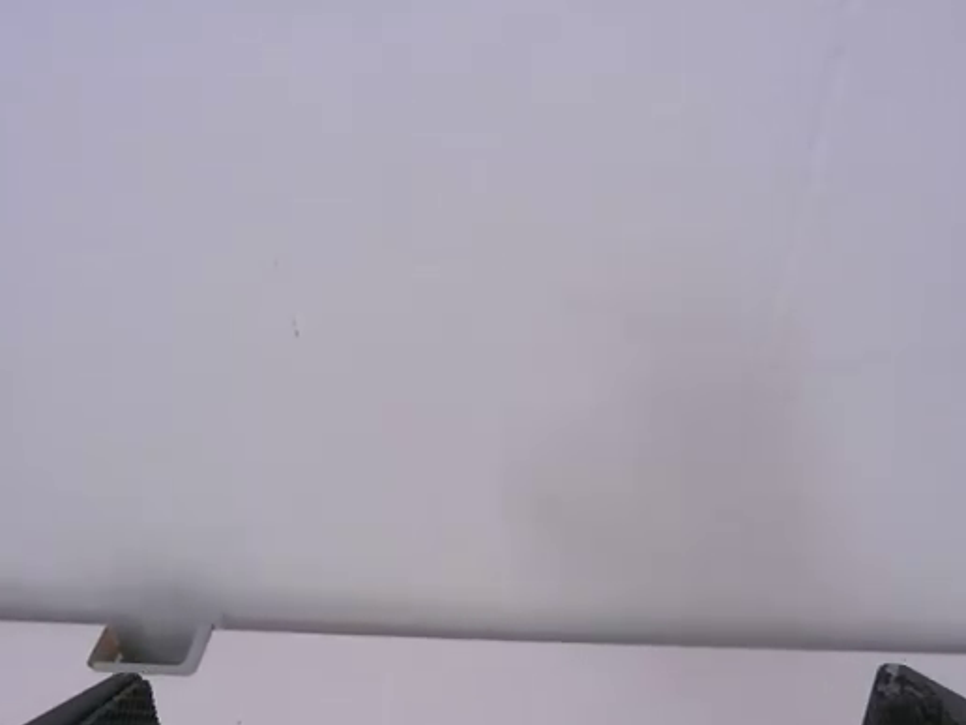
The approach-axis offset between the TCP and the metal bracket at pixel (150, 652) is 0.290 metres.
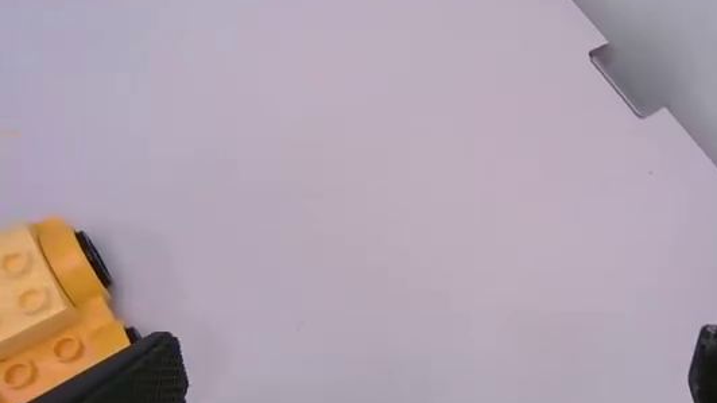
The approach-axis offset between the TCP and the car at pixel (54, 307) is 0.079 metres.
